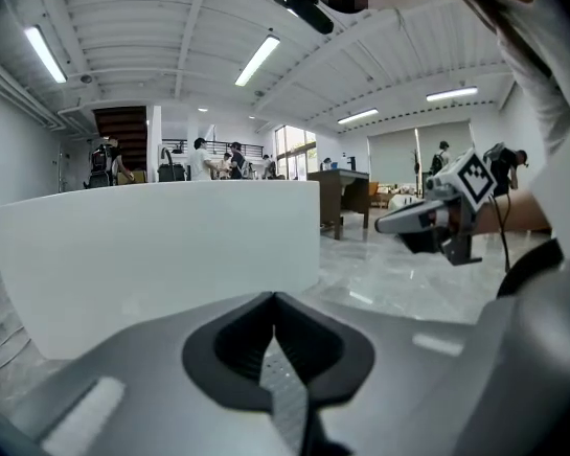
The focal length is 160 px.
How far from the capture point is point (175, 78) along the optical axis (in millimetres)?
1709

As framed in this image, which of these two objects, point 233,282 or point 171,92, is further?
point 171,92

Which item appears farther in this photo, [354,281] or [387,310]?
[354,281]

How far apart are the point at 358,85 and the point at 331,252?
11.592 feet

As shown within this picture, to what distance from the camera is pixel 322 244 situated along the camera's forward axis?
1.49 metres

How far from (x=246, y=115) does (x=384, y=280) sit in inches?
161.43

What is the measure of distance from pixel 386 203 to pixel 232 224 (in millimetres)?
5194

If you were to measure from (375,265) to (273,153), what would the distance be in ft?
18.52

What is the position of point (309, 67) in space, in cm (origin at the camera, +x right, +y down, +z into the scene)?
(45.0, -253.1, 179.1)

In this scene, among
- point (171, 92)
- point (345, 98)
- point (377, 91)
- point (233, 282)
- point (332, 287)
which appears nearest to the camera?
point (233, 282)

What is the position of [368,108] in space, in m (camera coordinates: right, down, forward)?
(2.210, -2.978, 3.159)

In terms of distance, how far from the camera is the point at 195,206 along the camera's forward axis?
420mm

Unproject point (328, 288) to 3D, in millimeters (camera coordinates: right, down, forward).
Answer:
(225, 308, 785)

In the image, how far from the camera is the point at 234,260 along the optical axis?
0.53 metres

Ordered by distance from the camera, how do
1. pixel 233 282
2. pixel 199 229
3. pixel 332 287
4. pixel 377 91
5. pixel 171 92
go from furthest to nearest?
pixel 377 91 > pixel 171 92 > pixel 332 287 > pixel 233 282 > pixel 199 229

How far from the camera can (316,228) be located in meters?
0.79

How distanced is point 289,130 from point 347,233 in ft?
15.96

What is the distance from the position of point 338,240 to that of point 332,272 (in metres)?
0.72

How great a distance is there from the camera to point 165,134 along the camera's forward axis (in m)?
4.63

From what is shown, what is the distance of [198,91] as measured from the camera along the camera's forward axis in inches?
88.55

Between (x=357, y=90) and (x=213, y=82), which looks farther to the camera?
(x=357, y=90)

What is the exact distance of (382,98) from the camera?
261.7 cm

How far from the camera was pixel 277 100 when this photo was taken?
3.05m
